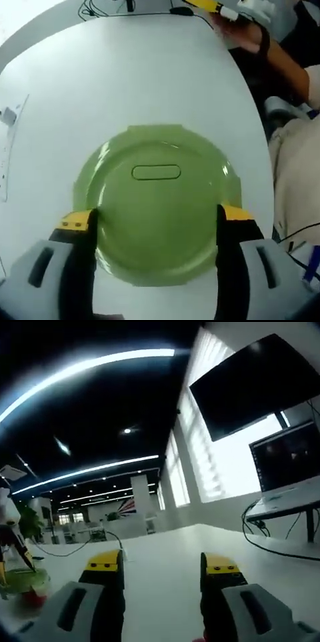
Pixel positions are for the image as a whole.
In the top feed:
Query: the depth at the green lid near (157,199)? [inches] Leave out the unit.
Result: 4.5
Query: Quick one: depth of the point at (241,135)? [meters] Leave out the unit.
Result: 0.213
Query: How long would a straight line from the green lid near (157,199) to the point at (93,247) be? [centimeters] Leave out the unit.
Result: 6.4
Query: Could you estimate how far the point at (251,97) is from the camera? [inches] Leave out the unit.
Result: 9.1
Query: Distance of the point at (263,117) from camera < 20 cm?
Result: no
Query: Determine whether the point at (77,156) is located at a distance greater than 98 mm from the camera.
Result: yes
